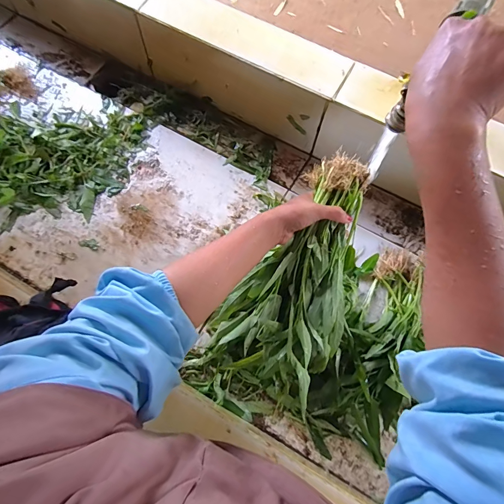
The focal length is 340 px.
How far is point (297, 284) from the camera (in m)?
0.421
